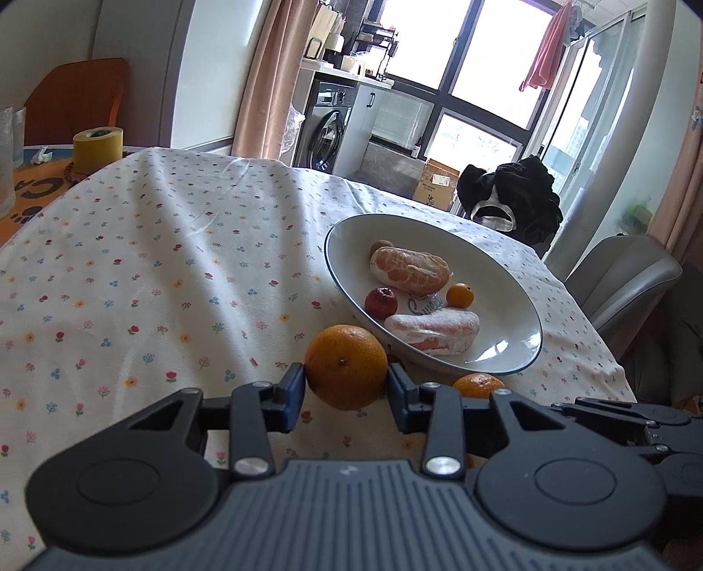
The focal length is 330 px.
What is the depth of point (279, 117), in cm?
113.1
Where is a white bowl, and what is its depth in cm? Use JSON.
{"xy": [506, 345], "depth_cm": 25.5}
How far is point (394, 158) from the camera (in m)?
2.65
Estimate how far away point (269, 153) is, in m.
1.21
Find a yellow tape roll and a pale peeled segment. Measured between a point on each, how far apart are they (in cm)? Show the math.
Yellow tape roll: pixel (96, 147), depth ≈ 31.0 cm
Pale peeled segment: pixel (413, 272), depth ≈ 27.9 cm
Offset across the image ≈ 43.4 cm
Depth offset = 31.0 − 27.9 = 3.1 cm
Distance = √(offset across the image² + depth offset²) = √(43.4² + 3.1²) = 43.5 cm
